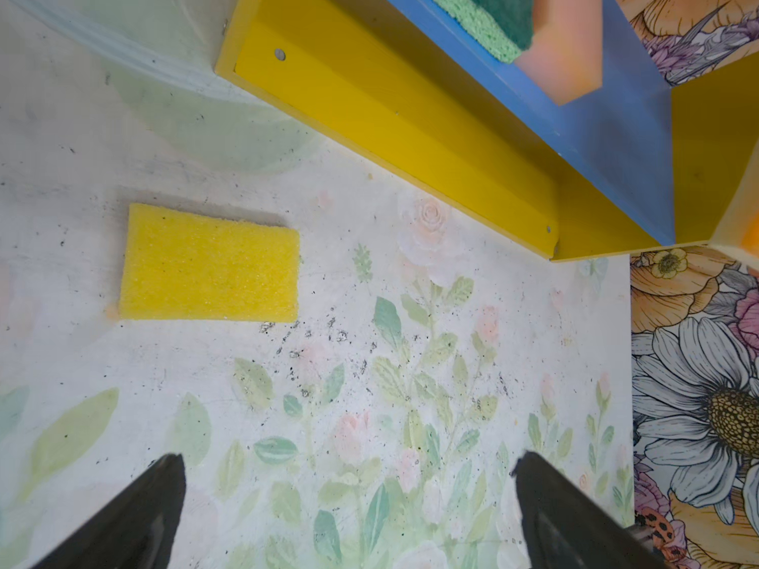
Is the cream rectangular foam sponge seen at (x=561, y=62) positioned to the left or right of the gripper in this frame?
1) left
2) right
2) right
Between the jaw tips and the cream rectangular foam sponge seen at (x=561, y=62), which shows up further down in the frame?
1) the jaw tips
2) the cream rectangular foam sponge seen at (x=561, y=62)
1) the jaw tips
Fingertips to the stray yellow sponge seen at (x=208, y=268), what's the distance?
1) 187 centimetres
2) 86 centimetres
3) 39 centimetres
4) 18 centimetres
4) 18 centimetres
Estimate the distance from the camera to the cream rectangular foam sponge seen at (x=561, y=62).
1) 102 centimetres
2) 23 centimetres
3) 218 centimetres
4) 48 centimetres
2) 23 centimetres
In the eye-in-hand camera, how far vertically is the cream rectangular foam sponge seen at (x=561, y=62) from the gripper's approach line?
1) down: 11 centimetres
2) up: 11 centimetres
2) up: 11 centimetres
